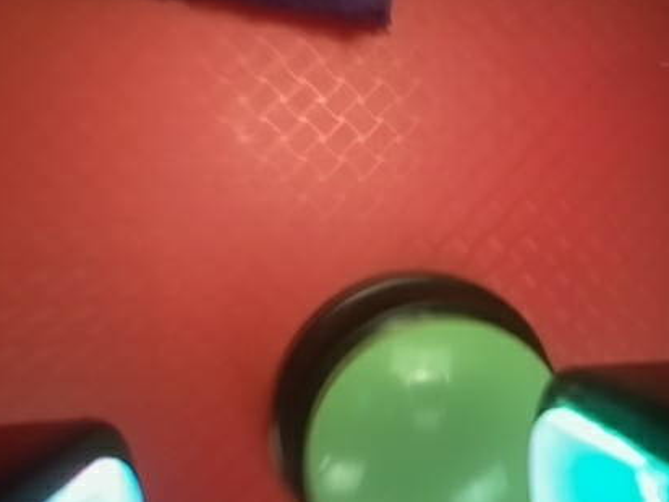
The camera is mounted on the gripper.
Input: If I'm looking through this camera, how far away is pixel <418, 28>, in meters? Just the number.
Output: 0.167
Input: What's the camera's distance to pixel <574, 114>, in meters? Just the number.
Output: 0.174
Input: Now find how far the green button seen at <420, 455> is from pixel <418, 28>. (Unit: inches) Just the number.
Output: 5.0
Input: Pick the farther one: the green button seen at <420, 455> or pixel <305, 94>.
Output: pixel <305, 94>
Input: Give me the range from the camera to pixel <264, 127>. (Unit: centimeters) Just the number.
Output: 16.3
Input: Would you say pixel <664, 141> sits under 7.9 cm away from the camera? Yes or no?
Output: no
